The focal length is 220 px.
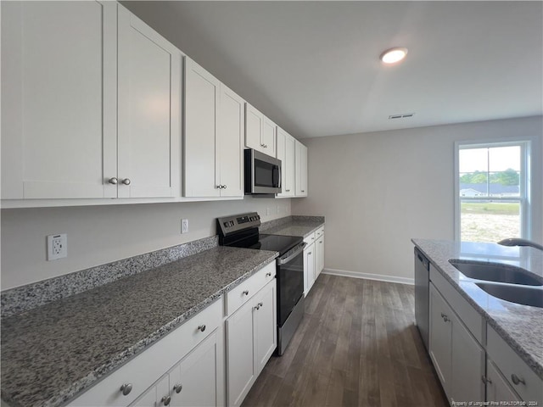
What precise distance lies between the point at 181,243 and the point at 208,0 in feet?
5.18

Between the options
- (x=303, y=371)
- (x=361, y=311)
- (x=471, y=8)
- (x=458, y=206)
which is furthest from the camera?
(x=458, y=206)

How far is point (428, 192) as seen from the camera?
3.43m

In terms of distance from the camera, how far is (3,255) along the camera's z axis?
0.89 metres

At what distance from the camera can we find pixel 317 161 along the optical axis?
4059 millimetres

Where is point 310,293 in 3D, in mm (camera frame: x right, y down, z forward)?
(576, 1319, 3201)

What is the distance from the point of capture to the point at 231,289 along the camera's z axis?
1.26 meters

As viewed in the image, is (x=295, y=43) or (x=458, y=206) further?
(x=458, y=206)

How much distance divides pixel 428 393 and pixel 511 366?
3.62ft

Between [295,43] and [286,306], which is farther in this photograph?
[286,306]

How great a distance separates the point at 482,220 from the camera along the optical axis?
3.24 m

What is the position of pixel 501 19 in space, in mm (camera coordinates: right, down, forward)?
(1402, -1122, 1339)

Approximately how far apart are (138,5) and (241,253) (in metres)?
1.72

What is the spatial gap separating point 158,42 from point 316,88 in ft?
4.85

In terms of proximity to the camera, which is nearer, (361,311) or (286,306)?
(286,306)

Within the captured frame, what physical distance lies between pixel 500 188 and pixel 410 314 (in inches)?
89.6

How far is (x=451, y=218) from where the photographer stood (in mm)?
3324

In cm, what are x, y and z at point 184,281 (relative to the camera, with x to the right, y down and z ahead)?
(-50, 45, 126)

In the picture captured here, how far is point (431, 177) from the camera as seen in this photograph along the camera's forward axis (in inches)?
134

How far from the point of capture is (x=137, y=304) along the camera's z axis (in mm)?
982

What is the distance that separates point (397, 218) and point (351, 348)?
2.33 meters

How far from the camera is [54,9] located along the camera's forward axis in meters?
0.79

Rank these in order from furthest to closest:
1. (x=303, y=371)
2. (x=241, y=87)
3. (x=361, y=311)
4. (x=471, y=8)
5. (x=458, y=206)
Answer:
(x=458, y=206) → (x=361, y=311) → (x=241, y=87) → (x=303, y=371) → (x=471, y=8)
